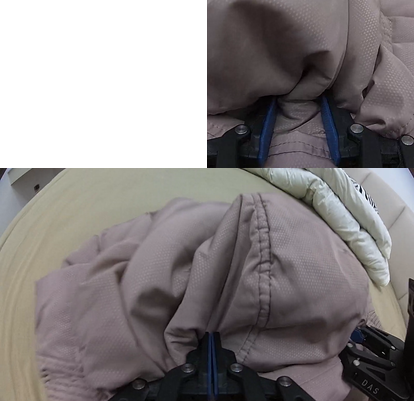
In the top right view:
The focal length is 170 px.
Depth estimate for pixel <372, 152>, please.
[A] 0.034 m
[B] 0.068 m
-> [B]
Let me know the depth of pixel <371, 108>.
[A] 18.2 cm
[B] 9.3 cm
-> [B]
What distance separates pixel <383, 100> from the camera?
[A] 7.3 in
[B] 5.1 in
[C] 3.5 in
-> [C]
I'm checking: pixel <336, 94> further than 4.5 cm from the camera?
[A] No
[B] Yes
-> [B]
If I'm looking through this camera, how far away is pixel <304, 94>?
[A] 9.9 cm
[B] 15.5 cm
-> [A]
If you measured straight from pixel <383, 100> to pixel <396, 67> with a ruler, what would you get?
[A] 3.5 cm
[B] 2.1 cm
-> [B]
